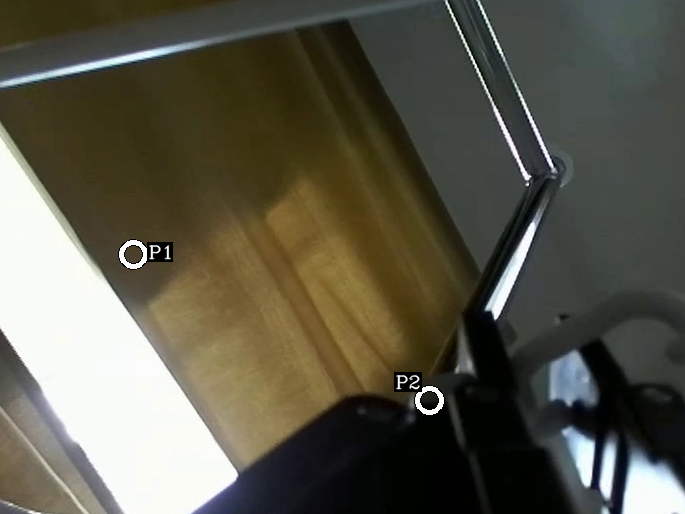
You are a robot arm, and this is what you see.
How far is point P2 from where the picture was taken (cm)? It's 13 cm away.
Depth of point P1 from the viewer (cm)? 125 cm or so.
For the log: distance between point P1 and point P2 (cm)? Around 118 cm, point to point.
